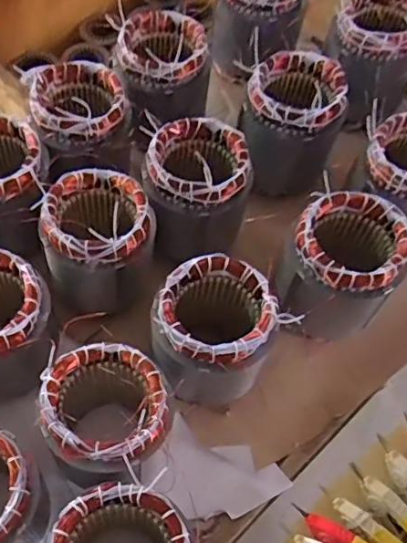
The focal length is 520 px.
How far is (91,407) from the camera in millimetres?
703

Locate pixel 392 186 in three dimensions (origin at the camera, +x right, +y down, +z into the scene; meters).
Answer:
(0.257, -0.103, 0.829)

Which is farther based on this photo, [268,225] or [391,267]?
[268,225]

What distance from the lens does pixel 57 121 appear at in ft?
2.672

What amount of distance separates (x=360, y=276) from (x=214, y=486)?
32.3 centimetres

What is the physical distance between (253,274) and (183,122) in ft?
0.926

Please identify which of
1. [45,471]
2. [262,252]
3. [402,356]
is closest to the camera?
[45,471]

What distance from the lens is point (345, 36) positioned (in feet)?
3.373

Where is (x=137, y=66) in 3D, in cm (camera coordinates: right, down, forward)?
(-11.1, -30.4, 90.8)

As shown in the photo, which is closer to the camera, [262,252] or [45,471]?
[45,471]

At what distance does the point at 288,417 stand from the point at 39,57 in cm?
164.3

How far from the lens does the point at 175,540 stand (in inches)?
18.65

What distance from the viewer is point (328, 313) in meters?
0.757

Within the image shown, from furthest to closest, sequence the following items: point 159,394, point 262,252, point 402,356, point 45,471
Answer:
1. point 262,252
2. point 402,356
3. point 45,471
4. point 159,394

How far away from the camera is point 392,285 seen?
0.737m

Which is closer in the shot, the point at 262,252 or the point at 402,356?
the point at 402,356

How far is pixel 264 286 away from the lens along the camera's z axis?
0.673 m

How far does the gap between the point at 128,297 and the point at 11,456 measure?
0.306 meters

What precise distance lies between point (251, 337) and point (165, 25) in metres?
0.612

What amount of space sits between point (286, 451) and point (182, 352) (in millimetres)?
226

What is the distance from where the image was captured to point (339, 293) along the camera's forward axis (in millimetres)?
735

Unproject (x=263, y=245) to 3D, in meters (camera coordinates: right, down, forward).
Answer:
(0.093, -0.030, 0.921)

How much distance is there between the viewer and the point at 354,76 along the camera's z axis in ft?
3.422
